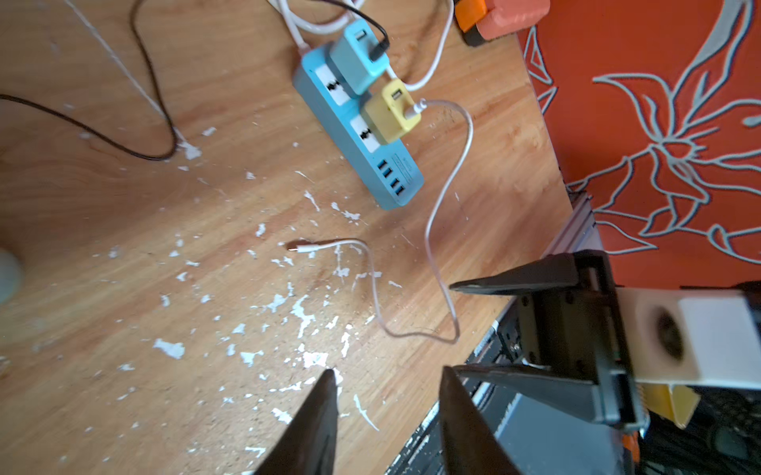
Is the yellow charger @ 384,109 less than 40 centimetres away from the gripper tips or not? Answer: Yes.
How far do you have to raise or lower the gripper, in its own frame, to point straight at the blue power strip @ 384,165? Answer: Up: 0.020 metres.
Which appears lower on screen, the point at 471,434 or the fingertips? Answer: The point at 471,434.
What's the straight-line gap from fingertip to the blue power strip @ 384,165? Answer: Roughly 0.208 metres.
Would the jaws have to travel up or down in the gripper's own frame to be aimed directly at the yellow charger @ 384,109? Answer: Up.
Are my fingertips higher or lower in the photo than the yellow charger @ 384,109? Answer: Lower.
